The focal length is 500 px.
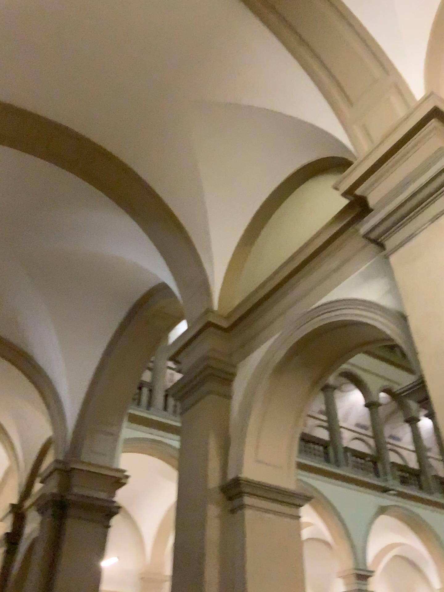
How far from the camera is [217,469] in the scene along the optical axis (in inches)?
158

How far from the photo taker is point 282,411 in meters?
4.21

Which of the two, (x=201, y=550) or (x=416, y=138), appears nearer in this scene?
(x=416, y=138)

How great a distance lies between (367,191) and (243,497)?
96.4 inches

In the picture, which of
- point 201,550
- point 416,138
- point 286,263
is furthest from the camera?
point 286,263

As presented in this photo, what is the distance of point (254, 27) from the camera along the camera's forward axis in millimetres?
4301

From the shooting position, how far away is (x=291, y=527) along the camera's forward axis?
151 inches

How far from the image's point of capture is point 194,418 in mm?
4398

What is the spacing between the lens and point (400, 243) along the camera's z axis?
304 centimetres

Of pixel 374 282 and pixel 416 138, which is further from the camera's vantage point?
pixel 374 282

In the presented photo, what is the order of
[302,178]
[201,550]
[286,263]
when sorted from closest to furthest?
[201,550], [286,263], [302,178]

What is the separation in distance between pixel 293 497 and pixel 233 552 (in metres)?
0.65

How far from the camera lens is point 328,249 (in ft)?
13.1

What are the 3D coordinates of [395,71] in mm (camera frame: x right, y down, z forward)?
(1258, -1626, 3621)

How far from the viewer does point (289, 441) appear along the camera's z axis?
4.18m

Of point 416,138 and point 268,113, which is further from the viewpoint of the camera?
point 268,113

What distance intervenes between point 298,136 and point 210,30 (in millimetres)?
1270

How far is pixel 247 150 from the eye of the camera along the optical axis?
4973mm

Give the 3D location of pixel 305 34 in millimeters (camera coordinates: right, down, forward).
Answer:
(679, -2143, 4094)

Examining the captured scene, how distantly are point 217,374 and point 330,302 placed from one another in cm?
139

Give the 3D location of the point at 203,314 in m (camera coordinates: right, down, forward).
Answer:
(-0.19, 0.20, 4.92)

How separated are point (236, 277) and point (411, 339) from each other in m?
2.42

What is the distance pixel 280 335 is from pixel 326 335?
15.5 inches
